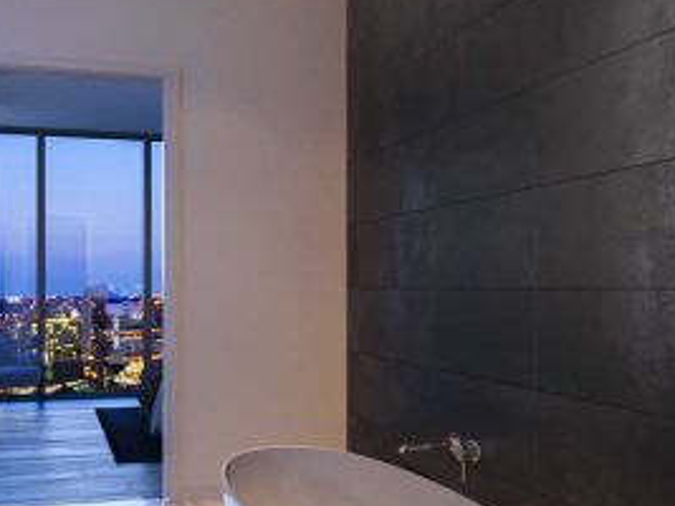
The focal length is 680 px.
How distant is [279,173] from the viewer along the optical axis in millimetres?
4235

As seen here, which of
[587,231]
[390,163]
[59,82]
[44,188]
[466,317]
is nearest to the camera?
[587,231]

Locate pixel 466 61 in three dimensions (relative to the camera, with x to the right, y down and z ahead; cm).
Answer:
(42, -66, 261)

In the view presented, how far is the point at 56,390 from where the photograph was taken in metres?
6.70

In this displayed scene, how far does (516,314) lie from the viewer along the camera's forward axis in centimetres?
228

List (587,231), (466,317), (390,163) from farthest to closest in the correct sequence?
(390,163) > (466,317) > (587,231)

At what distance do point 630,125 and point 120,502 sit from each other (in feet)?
10.6

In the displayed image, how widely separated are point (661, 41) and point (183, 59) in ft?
9.26

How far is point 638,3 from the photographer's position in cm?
192

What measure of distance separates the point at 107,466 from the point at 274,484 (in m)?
2.14

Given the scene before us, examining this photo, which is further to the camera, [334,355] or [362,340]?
[334,355]

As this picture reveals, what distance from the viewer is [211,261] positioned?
401cm

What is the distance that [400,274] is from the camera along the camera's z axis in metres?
3.01

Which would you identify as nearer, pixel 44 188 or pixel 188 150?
pixel 188 150

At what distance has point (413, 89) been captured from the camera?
2.97 m

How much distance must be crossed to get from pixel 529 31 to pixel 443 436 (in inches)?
55.6

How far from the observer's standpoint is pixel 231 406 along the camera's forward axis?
3.99 m

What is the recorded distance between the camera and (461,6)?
266 centimetres

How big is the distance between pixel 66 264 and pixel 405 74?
467cm

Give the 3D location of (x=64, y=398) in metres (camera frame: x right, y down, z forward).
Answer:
(-2.91, 1.54, 6.75)

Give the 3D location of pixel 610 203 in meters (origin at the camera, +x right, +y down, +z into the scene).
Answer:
(0.68, -0.12, 1.96)

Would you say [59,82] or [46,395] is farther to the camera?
[46,395]

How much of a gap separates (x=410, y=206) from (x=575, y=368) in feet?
3.65
